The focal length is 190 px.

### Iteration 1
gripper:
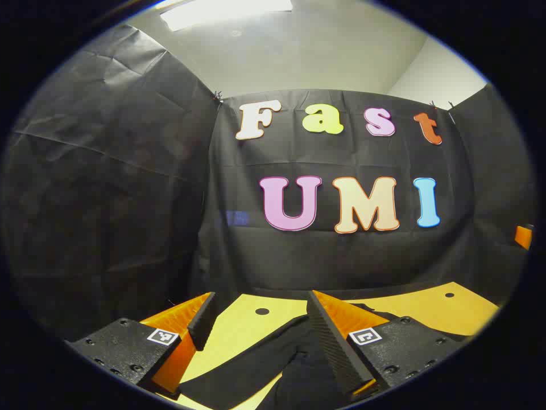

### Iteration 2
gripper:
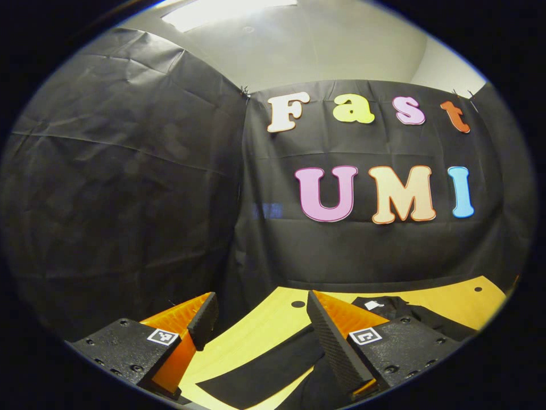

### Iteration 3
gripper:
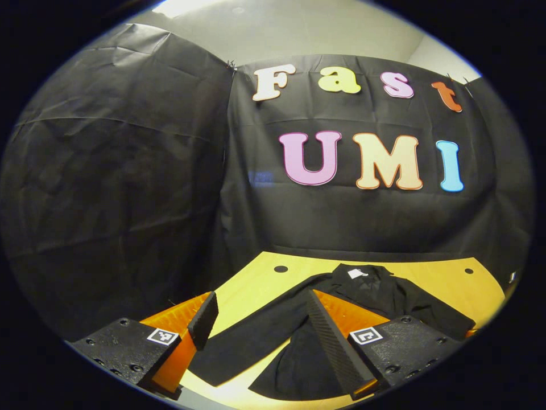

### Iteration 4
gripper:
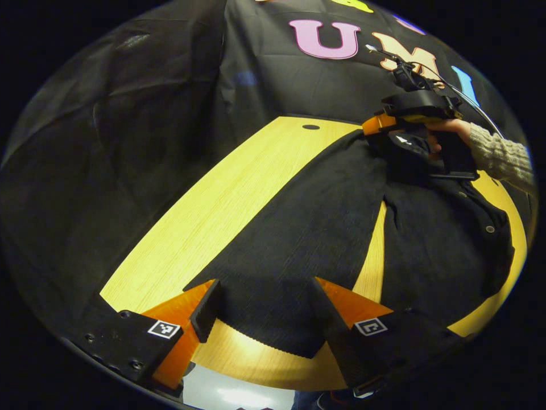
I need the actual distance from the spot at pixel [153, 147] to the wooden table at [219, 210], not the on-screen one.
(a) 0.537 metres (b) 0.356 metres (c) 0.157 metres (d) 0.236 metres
b
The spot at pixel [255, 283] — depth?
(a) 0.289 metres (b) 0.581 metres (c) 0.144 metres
c
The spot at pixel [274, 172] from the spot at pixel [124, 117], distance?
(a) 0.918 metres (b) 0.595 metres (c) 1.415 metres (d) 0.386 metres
d
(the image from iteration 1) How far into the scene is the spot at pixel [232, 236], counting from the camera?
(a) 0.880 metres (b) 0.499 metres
a
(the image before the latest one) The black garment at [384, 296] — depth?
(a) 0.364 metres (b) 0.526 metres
a
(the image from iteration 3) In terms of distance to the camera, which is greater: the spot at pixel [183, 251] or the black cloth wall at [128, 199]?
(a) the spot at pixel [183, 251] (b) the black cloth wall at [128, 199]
a
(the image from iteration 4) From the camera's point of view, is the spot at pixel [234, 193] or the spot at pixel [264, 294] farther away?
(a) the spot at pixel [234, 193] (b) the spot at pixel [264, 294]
a
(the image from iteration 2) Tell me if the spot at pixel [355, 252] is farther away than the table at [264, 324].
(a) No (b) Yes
b
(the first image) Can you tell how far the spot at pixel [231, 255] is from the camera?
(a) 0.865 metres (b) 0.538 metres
a
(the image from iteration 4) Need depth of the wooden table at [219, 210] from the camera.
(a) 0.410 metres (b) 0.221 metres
b
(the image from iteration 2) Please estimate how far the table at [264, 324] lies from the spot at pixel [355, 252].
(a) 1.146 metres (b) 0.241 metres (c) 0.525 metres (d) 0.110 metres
c
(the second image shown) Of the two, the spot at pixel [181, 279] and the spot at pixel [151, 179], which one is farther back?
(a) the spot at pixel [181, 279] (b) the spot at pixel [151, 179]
a
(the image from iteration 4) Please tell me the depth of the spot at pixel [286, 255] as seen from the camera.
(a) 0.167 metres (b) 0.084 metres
a
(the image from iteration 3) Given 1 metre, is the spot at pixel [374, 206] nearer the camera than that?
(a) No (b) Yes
b
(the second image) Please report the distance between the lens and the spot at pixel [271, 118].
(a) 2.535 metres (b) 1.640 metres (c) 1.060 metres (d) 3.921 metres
c
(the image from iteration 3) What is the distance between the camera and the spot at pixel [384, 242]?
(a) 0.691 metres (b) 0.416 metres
a
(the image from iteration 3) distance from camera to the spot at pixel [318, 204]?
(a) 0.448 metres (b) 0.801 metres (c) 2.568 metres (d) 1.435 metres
b
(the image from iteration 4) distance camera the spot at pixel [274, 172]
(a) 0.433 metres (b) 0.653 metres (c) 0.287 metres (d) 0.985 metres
c
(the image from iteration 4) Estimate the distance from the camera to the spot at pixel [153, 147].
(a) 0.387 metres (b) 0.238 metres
a
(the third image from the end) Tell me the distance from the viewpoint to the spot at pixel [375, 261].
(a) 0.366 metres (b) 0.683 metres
b
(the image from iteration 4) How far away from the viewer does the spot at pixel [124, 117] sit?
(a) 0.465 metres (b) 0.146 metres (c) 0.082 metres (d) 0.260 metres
d
